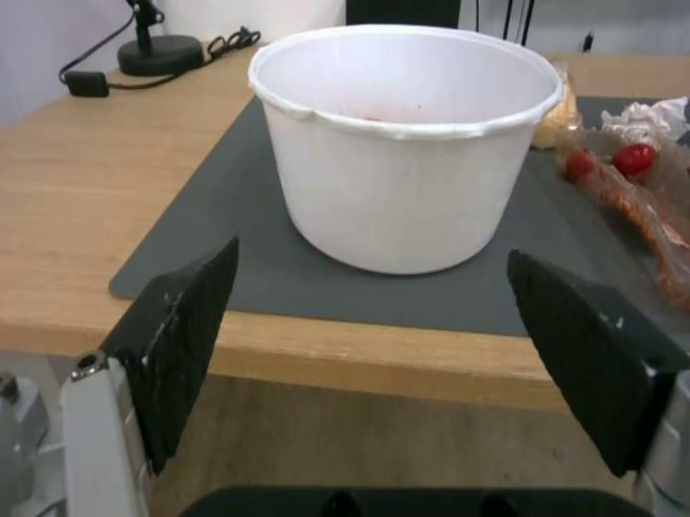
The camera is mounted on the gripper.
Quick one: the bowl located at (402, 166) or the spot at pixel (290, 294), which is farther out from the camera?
spot at pixel (290, 294)
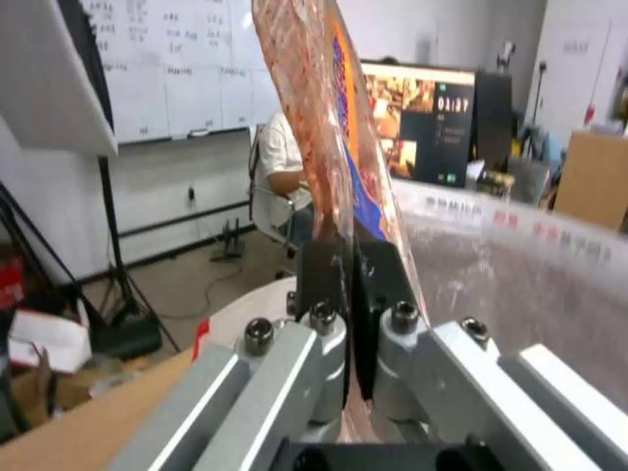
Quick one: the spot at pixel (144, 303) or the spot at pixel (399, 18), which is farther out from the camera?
spot at pixel (399, 18)
